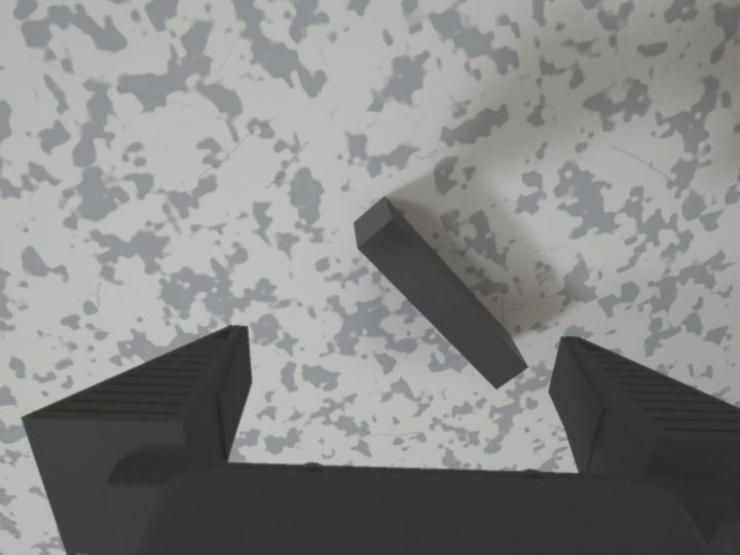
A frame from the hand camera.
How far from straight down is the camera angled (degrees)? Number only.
26
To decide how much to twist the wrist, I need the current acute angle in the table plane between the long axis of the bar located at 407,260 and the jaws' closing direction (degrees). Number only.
47
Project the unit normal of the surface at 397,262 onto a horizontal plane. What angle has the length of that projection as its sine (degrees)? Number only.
0
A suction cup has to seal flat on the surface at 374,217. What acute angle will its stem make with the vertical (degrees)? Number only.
90
